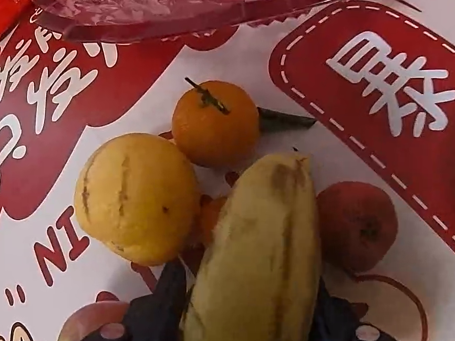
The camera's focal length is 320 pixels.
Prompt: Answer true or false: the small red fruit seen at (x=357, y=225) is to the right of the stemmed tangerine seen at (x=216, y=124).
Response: True

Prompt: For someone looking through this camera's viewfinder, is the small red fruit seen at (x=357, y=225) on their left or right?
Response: Right

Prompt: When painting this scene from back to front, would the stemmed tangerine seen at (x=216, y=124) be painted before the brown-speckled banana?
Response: Yes

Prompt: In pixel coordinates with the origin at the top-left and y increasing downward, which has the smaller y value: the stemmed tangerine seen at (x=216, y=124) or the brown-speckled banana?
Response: The stemmed tangerine

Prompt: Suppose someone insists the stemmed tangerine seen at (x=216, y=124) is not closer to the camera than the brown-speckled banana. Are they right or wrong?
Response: Right

